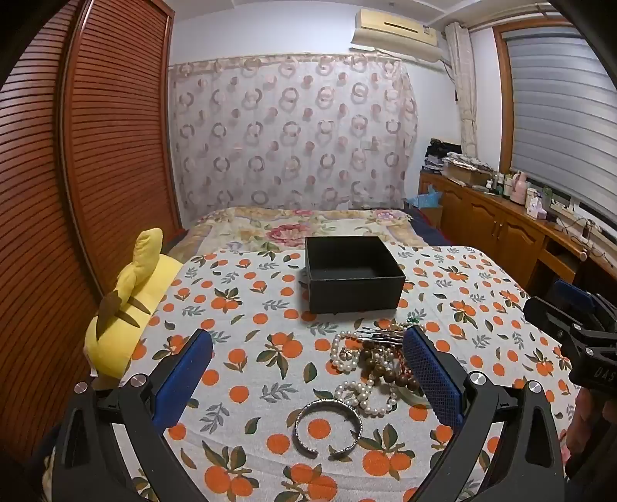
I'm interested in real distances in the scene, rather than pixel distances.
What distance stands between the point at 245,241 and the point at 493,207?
1613 millimetres

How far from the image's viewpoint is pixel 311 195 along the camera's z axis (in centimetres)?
218.2

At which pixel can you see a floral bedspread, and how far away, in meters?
(305,226), 1.333 meters

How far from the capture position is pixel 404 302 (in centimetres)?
33.7

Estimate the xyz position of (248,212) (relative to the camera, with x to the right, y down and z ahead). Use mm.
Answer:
(-372, -314, 1427)

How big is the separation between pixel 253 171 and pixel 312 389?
2.094 m

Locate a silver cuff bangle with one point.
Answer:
[328,427]

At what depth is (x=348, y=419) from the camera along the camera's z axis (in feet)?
0.616

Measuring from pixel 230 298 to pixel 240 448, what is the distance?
0.226 m

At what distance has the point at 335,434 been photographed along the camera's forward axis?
0.175 m

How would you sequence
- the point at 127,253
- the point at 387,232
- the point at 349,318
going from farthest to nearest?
1. the point at 387,232
2. the point at 127,253
3. the point at 349,318

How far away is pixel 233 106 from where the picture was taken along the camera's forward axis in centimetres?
168.9

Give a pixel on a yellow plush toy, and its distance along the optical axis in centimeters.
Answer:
[127,305], 43.2 centimeters

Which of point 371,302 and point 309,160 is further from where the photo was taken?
point 309,160

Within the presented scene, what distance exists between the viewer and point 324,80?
5.389ft

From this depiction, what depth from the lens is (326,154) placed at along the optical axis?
6.565ft

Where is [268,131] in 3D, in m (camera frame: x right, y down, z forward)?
(-0.349, -1.159, 1.847)

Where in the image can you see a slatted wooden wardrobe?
[77,155]

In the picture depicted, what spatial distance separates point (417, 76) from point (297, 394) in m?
2.640

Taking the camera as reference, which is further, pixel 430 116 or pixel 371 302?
pixel 430 116

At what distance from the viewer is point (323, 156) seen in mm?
2007
